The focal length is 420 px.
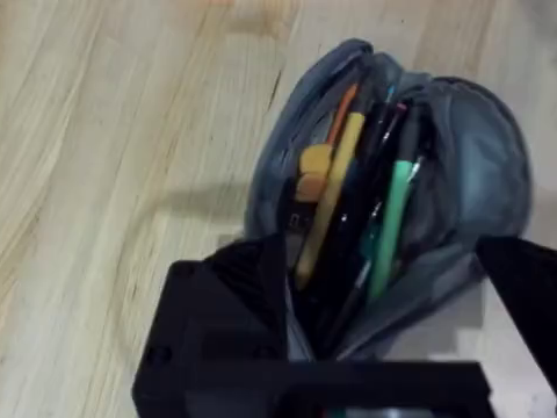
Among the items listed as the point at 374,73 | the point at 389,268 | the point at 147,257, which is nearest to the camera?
the point at 389,268

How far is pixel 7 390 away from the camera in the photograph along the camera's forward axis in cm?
29.8

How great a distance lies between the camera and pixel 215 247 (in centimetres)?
29.8

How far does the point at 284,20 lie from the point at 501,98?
0.539ft

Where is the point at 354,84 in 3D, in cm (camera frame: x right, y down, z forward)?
(4.7, -7.8, 26.3)

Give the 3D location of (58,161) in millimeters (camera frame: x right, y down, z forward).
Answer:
(-158, -34, 307)

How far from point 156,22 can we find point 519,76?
0.264m

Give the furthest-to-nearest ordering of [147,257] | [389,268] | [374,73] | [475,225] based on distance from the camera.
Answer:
[147,257] → [374,73] → [389,268] → [475,225]

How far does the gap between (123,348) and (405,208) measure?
213mm

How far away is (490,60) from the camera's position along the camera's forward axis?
30.0cm

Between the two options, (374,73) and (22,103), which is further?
(22,103)

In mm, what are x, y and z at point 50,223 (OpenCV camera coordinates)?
(-163, 10, 305)

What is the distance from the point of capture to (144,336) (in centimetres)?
29.6

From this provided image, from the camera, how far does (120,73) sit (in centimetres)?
31.0

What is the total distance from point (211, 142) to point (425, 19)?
0.177 metres

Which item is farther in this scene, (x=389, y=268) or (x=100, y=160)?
(x=100, y=160)

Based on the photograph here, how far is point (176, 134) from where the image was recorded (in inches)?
12.02

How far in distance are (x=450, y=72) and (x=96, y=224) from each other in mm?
275

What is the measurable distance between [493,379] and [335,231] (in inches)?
6.08

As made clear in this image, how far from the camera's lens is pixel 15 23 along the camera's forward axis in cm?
31.6

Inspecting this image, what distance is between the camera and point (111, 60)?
1.020 feet

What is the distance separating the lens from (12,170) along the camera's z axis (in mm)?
308

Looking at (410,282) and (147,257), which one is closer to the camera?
(410,282)
